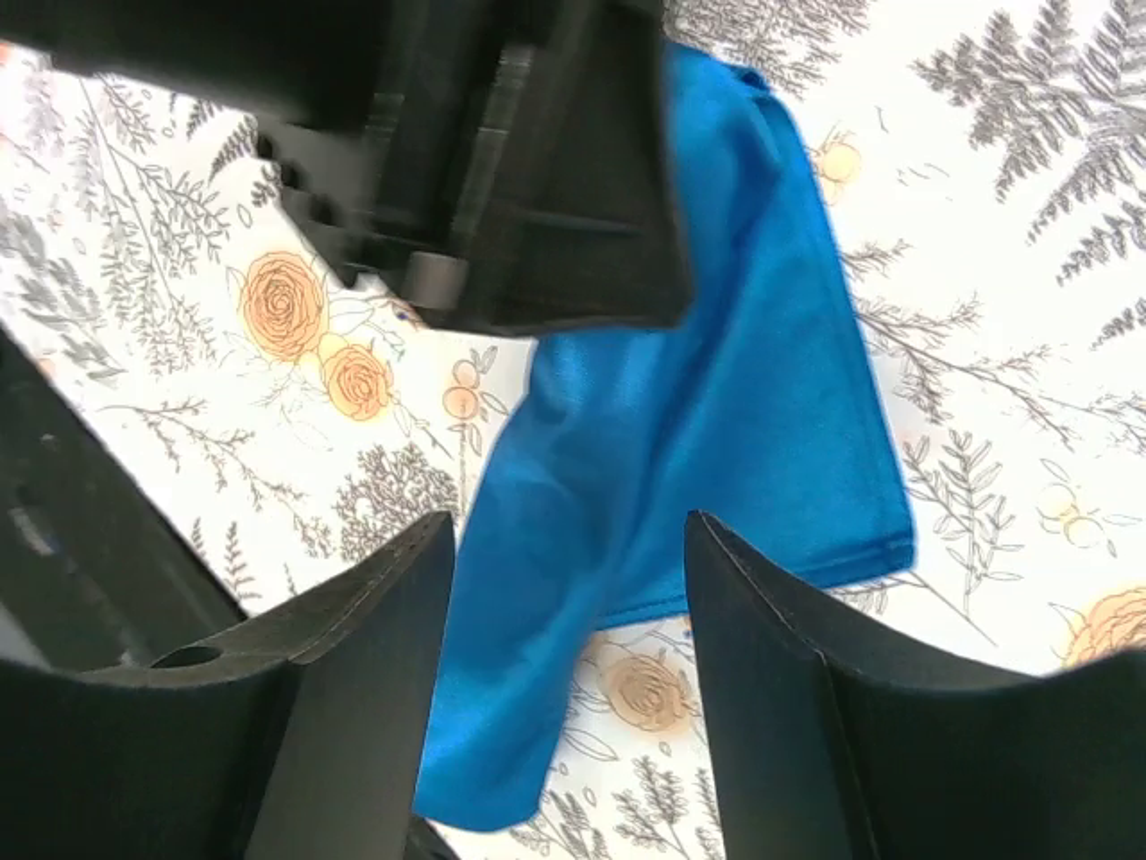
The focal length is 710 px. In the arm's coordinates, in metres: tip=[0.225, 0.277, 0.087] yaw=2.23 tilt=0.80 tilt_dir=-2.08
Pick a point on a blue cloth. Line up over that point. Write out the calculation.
Blue cloth: pixel (742, 416)
Going straight down, the gripper lands at: (645, 475)
Offset right in the image ~ 0.025 m
Offset up in the image ~ 0.017 m
Image right, in the arm's axes = (cos(yaw), sin(yaw)) = (cos(2.23), sin(2.23)) = (-0.612, 0.790)
Image up, in the arm's axes = (-sin(yaw), cos(yaw)) = (-0.790, -0.612)
Move = offset right * image right + offset up * image up = 0.025 * (-0.612, 0.790) + 0.017 * (-0.790, -0.612) = (-0.029, 0.009) m
New position = tip + move = (0.225, 0.277) + (-0.029, 0.009) = (0.196, 0.286) m
Distance to move = sqrt((-0.029)**2 + 0.009**2) = 0.030 m
Already lined up (within 0.02 m)? 0.030 >= 0.02, so no
